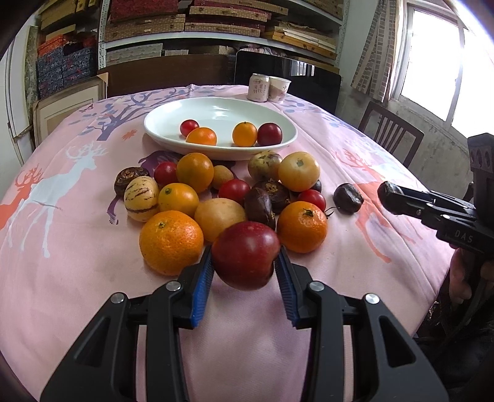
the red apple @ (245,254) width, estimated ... 35 mm
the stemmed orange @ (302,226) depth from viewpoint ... 141 mm
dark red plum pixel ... (269,134)
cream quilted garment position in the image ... can't see any cream quilted garment
